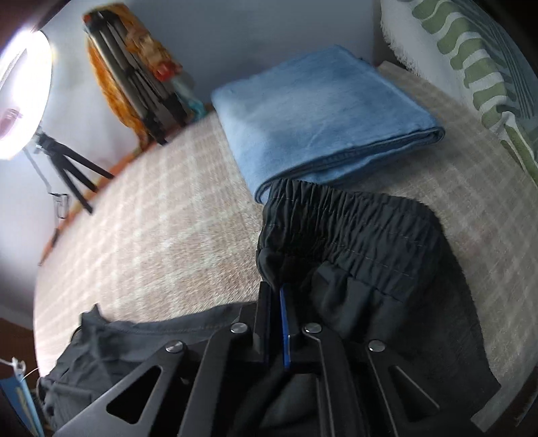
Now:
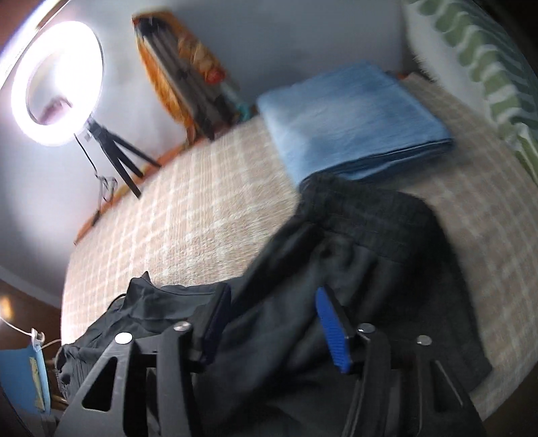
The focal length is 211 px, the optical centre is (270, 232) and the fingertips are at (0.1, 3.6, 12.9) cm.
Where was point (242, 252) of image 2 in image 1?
[194, 281]
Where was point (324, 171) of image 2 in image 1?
[288, 174]
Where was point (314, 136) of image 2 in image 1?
[277, 130]
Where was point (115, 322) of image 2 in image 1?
[77, 358]
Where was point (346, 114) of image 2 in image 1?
[315, 102]
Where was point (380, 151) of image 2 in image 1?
[358, 143]
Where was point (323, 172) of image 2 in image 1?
[287, 174]
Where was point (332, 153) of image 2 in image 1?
[298, 148]
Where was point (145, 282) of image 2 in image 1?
[94, 318]
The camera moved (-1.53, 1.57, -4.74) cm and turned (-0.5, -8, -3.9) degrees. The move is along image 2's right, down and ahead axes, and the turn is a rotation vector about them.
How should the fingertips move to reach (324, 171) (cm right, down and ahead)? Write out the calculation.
Same point in image 1: (288, 174)
Lens distortion: small
With the camera's turn undone = (288, 174) rotated by (0.5, 8, 3.9) degrees = (322, 173)
Shift in x = 322 − 324 = -2 px, too small to triangulate
Depth by eye ≈ 20.8 cm
Right of the camera ≈ 5.6 cm
Down from the camera ≈ -6.3 cm
Offset = (right, down, depth) − fingertips = (5.6, -6.3, 20.8) − (0.1, 3.6, 12.9) = (5.5, -9.9, 7.9) cm
If I closed now, would that point be between the fingertips? no
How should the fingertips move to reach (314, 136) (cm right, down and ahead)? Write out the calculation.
Same point in image 1: (277, 130)
Lens distortion: small
With the camera's turn undone = (277, 130) rotated by (0.5, 8, 3.9) degrees = (314, 128)
Shift in y = 128 − 136 = -8 px, too small to triangulate
Depth by eye ≈ 23.9 cm
Right of the camera ≈ 5.6 cm
Down from the camera ≈ -11.9 cm
Offset = (right, down, depth) − fingertips = (5.6, -11.9, 23.9) − (0.1, 3.6, 12.9) = (5.5, -15.5, 11.0) cm
If I closed now, would that point be between the fingertips? no
